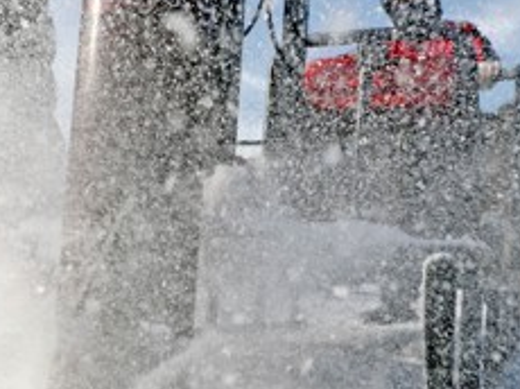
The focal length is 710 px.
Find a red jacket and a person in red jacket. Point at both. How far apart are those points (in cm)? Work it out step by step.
Red jacket: at (399, 75), depth ≈ 346.9 cm
Person in red jacket: at (410, 125), depth ≈ 326.9 cm
Gap across the image ≈ 27.9 cm
Depth gap = 346.9 - 326.9 = 20.0 cm
Distance = √(gap across the image² + depth gap²) = √(27.9² + 20.0²) = 34.3 cm
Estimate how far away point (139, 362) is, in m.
1.608
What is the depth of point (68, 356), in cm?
157.5
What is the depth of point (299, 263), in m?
2.328
